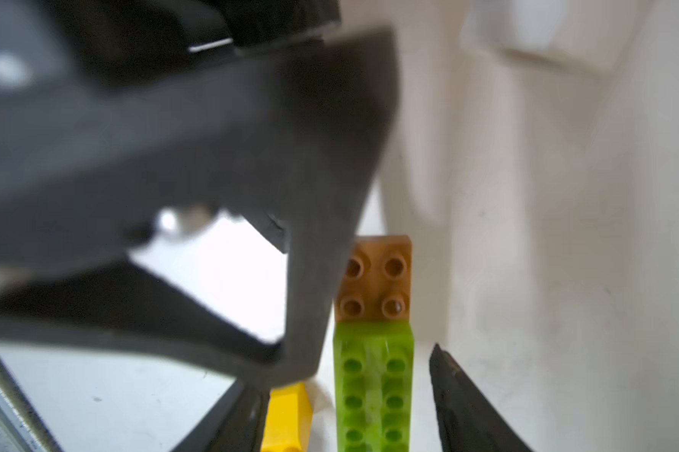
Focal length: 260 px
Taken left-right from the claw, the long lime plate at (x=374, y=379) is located 1 centimetre to the right.
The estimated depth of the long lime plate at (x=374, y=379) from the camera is 10 centimetres.
